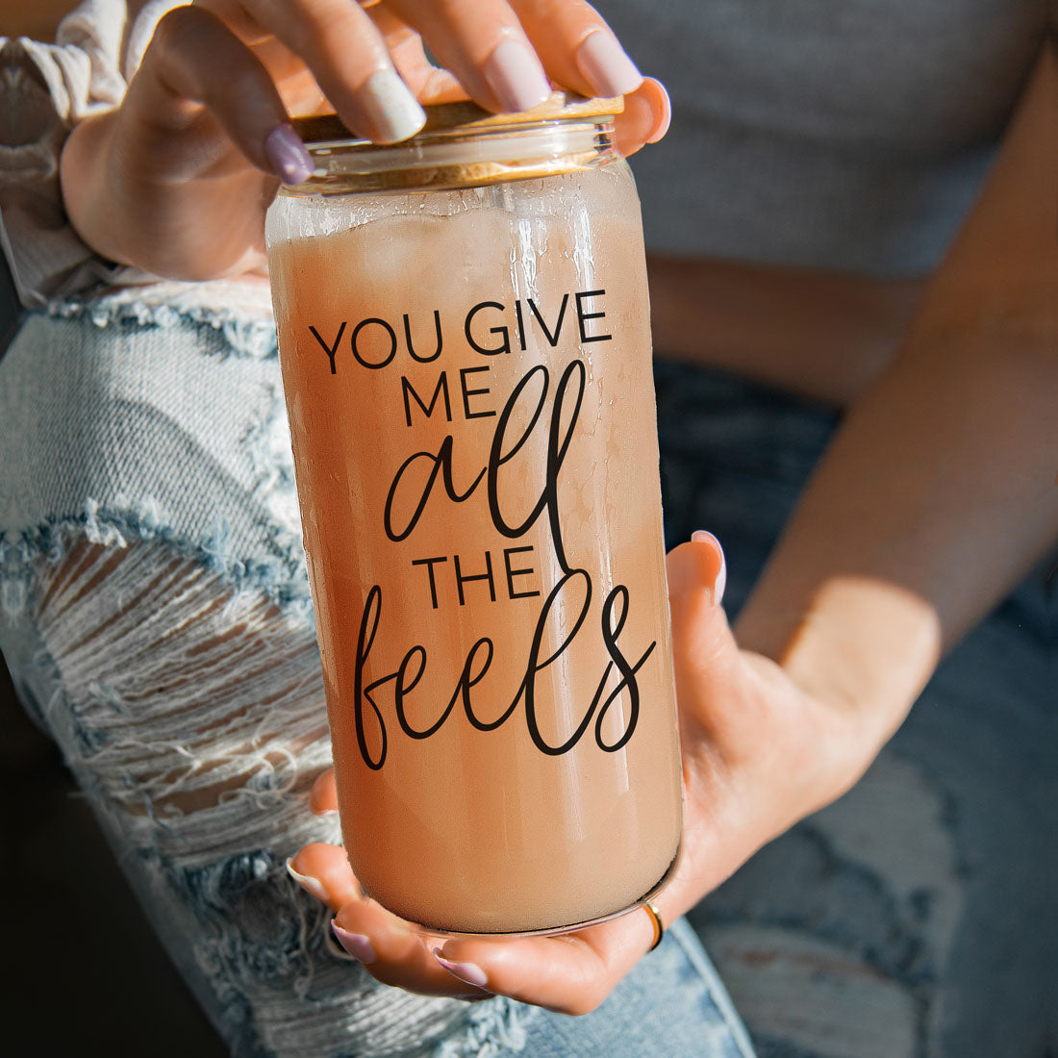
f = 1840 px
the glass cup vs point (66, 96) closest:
the glass cup
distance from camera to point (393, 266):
14.2 inches
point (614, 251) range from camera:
14.6 inches
